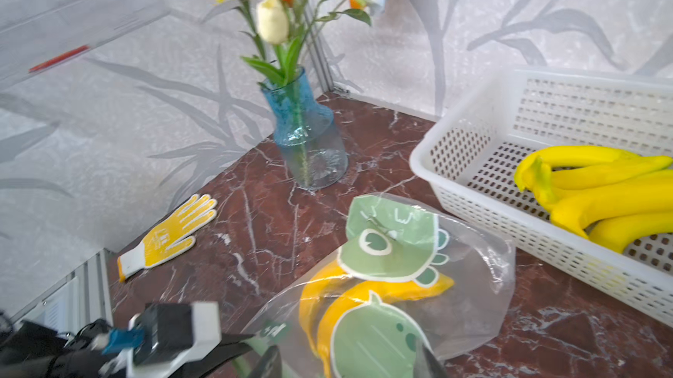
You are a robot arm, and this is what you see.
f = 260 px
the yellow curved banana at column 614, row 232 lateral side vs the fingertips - Right
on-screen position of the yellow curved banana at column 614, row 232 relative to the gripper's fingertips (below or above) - Above
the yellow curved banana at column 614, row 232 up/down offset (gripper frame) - Down 2.5 inches
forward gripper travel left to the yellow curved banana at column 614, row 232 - 7.5 inches
